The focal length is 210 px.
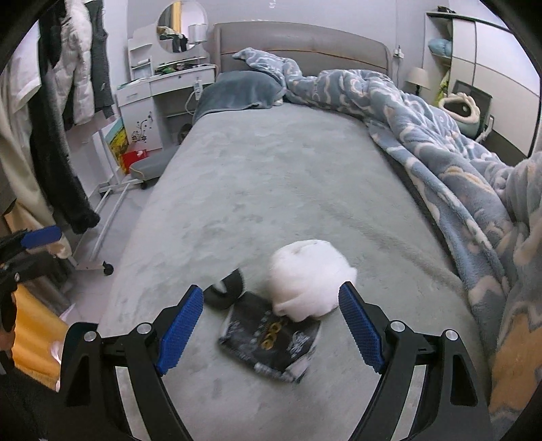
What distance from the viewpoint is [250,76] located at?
2.588ft

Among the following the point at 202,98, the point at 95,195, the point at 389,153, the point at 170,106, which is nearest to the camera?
the point at 389,153

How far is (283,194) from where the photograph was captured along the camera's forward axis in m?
0.308

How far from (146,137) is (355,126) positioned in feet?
4.843

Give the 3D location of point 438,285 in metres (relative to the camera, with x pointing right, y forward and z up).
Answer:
(0.203, 0.184, -0.068)

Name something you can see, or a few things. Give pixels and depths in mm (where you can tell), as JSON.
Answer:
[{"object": "white wad", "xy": [310, 278], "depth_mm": 141}, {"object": "round mirror", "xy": [182, 26]}, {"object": "bed", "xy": [271, 176], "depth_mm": 346}, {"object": "grey headboard", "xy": [305, 40]}, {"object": "pillow", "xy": [240, 89], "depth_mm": 781}, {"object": "dark wrapper", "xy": [269, 340], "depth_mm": 143}]

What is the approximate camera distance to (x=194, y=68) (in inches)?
41.22

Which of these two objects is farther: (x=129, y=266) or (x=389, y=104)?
(x=389, y=104)

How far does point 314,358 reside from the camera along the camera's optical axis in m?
0.144

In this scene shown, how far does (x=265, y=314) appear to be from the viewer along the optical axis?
6.20 inches

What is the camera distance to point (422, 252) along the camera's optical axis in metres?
0.216

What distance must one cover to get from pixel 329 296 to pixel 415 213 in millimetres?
256

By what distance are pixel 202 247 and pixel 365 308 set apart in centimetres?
19.5

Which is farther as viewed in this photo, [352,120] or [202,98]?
[202,98]

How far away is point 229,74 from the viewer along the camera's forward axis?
847mm

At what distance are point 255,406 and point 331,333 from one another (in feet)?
0.296

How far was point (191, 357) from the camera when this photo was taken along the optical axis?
0.467ft

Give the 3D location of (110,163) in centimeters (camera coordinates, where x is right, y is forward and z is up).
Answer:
(-103.9, 100.3, 42.1)
